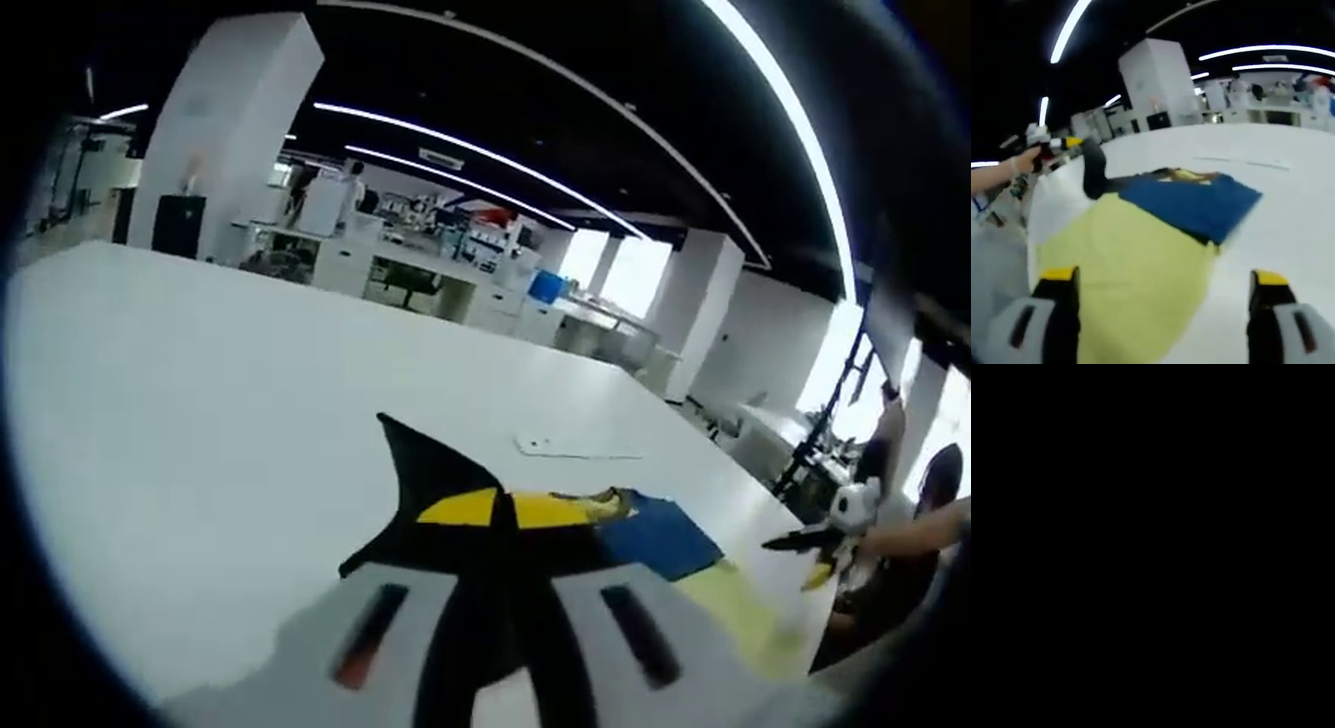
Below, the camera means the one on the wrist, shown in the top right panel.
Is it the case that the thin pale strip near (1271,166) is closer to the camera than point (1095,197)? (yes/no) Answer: Yes.
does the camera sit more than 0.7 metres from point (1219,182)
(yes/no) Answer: No.
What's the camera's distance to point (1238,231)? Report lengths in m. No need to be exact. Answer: Estimated at 0.19 metres.
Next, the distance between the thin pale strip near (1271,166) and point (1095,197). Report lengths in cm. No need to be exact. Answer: 50 centimetres or so.
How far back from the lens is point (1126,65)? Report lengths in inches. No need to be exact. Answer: About 107 inches.
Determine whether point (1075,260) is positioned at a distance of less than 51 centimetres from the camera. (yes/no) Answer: Yes.
